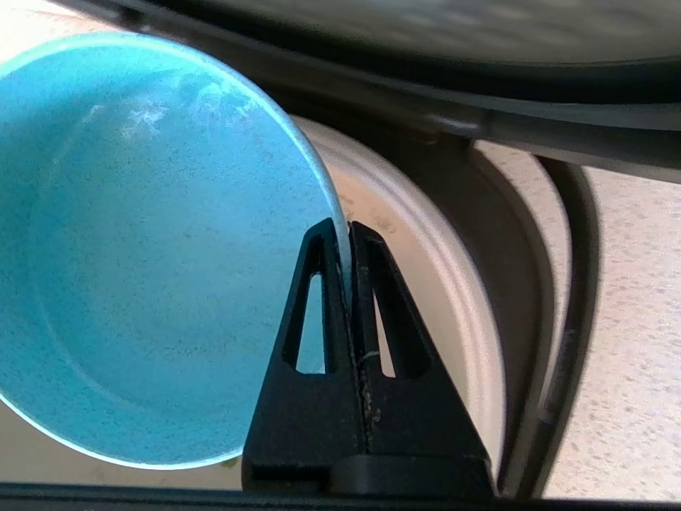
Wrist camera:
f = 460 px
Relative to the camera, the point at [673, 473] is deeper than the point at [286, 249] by 17 cm.
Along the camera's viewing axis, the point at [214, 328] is 17 cm out.
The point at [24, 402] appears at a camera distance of 14 cm.
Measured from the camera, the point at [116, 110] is 15 cm away.
